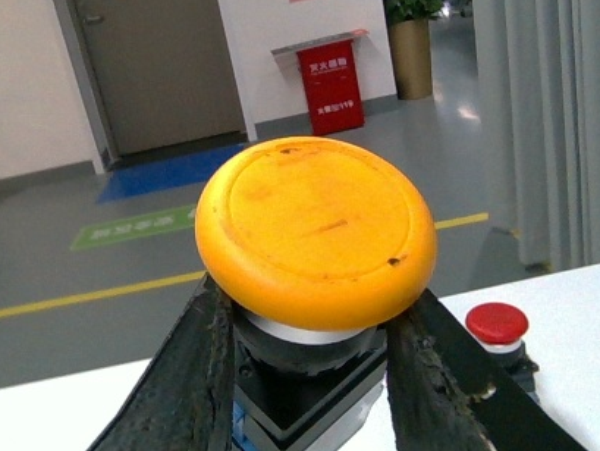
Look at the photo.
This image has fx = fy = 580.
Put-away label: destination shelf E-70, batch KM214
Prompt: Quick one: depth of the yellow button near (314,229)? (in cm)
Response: I'd estimate 8.4 centimetres.

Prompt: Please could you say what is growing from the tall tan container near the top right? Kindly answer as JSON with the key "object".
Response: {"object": "plant"}

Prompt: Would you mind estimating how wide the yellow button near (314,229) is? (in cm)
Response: I'd say 3.6 centimetres.

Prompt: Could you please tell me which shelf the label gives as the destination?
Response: Shelf E-70

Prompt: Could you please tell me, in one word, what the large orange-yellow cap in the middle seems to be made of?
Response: Plastic

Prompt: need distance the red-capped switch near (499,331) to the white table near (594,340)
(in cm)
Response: My estimate is 14.2 centimetres.

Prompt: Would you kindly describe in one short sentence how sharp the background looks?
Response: The background looks soft and slightly blurry.

